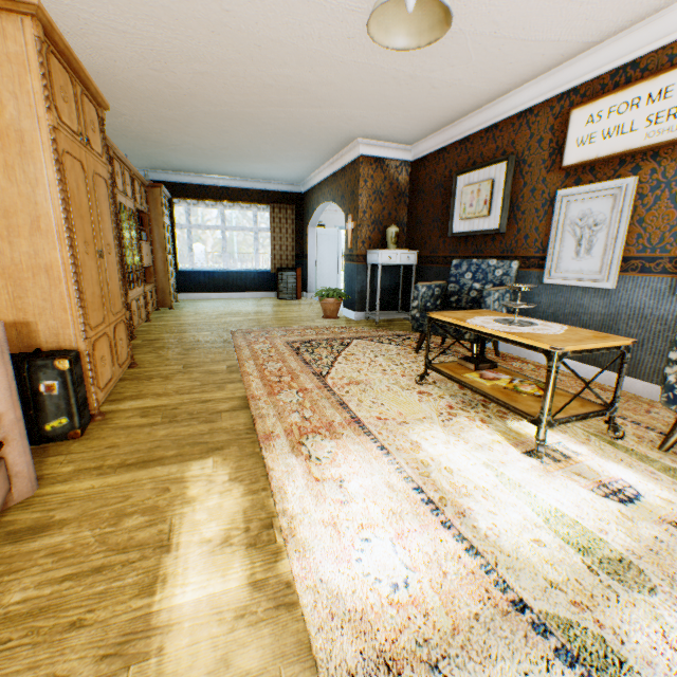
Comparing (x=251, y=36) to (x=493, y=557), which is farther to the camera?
(x=251, y=36)

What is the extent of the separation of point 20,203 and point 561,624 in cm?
338

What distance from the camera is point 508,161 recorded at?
13.9 ft

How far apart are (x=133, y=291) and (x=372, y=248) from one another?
4164 mm

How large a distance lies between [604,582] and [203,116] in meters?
6.40

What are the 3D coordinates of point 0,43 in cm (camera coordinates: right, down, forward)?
(-191, -166, 191)

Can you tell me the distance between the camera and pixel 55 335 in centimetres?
231

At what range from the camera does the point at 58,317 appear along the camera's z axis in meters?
2.29

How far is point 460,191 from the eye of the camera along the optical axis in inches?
201

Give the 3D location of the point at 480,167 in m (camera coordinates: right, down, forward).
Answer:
(1.97, -2.36, 4.68)

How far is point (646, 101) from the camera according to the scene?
2.89 meters

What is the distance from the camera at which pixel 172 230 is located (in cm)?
875

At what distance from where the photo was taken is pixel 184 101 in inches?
178

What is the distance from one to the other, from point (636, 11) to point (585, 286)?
225 centimetres

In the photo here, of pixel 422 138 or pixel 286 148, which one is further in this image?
pixel 286 148

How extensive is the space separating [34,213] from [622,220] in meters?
4.69

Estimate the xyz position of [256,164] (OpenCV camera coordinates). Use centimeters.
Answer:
(-184, -391, 761)

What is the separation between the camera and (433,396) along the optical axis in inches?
118

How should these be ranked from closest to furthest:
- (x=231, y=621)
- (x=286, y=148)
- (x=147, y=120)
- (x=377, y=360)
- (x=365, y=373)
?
(x=231, y=621) → (x=365, y=373) → (x=377, y=360) → (x=147, y=120) → (x=286, y=148)

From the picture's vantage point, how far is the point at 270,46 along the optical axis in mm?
3297

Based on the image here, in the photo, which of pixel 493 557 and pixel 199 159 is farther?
pixel 199 159

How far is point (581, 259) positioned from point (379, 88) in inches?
120

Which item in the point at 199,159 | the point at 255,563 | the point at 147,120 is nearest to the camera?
the point at 255,563
